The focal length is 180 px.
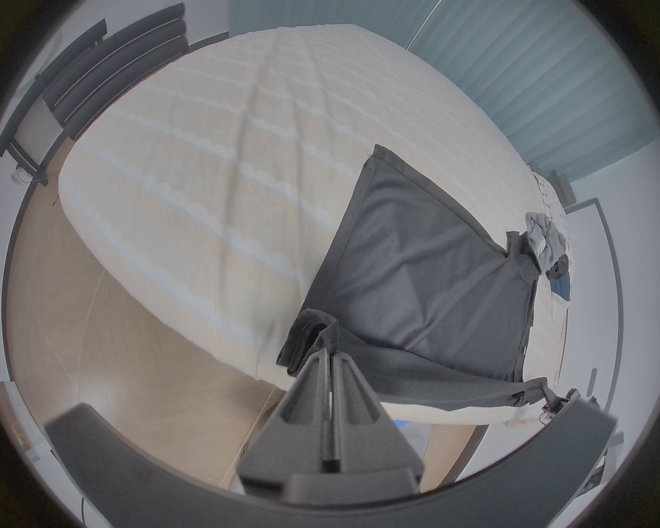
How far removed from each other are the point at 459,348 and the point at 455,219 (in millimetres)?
204

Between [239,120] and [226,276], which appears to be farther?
[239,120]

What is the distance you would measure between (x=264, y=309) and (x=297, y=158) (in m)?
0.182

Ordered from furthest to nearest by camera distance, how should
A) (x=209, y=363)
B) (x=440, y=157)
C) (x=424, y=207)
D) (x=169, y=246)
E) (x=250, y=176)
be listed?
(x=209, y=363) → (x=440, y=157) → (x=424, y=207) → (x=250, y=176) → (x=169, y=246)

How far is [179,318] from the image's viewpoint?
145 millimetres

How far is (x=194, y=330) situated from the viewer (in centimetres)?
14.8

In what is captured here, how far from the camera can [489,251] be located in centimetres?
27.4

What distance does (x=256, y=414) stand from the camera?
491mm

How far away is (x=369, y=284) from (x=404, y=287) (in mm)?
47

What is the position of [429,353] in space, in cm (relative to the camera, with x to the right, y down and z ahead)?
(12.6, 11.3, 19.1)

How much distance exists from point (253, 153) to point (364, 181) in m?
0.146

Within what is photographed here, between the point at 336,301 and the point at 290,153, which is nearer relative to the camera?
the point at 336,301

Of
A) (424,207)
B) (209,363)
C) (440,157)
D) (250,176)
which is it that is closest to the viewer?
(250,176)

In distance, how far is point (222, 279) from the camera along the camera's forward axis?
6.15 inches

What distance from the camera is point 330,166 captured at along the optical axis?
214mm

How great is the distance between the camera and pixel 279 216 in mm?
184

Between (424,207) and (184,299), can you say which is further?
(424,207)

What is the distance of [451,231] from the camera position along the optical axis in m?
0.245

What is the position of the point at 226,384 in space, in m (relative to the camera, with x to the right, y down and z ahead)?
(-0.342, 0.402, 0.474)

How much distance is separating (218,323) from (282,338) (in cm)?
6.5

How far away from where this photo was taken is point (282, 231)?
18.2cm

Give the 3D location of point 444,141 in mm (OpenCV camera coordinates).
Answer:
(272, -288, 320)

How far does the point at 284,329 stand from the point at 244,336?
0.039m
